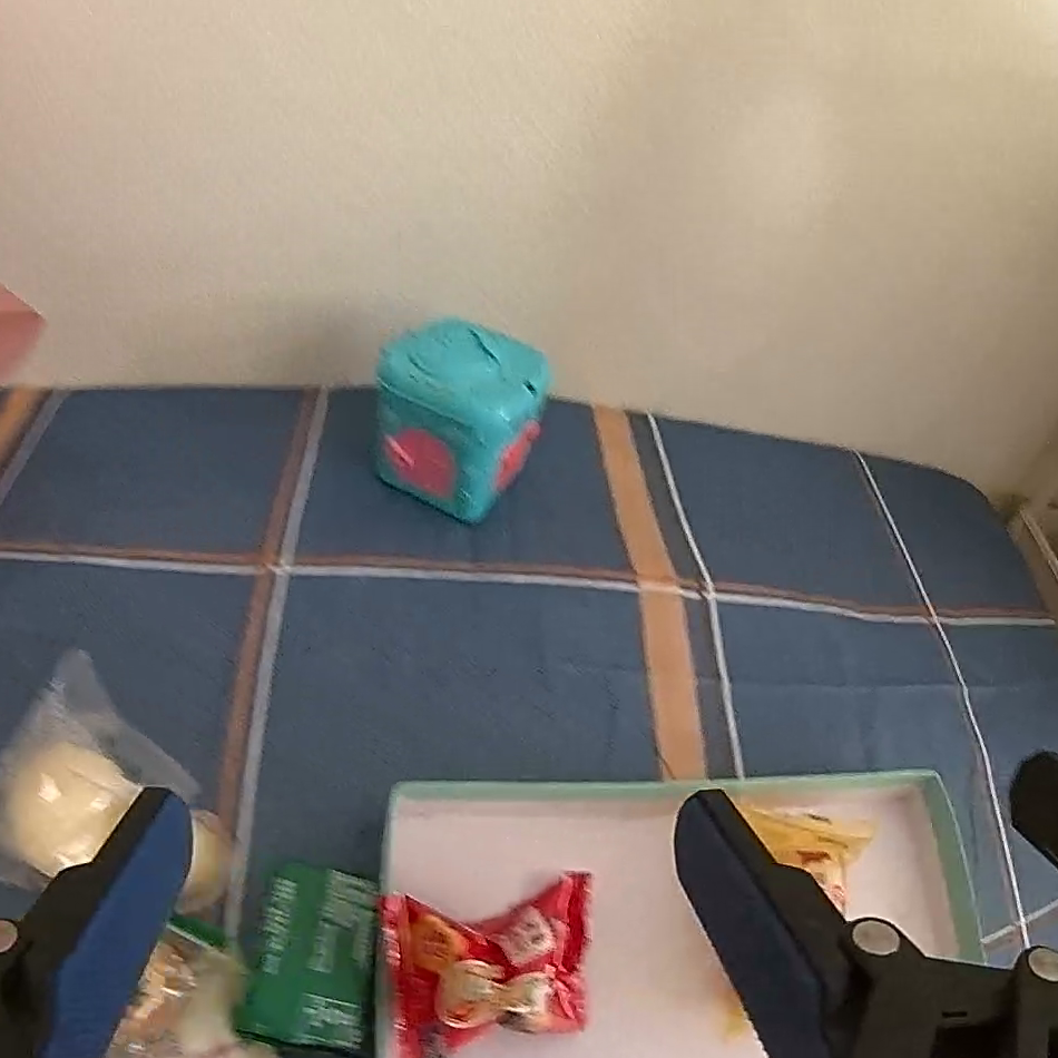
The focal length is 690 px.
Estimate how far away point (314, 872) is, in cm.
25.4
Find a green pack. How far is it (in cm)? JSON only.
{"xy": [316, 962], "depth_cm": 23.0}
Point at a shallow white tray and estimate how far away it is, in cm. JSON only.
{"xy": [656, 792], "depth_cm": 30.0}
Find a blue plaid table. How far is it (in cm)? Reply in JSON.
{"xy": [489, 650], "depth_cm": 34.3}
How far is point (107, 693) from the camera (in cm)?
31.2
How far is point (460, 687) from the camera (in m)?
0.329
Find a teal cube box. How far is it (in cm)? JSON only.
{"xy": [461, 433], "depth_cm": 35.3}
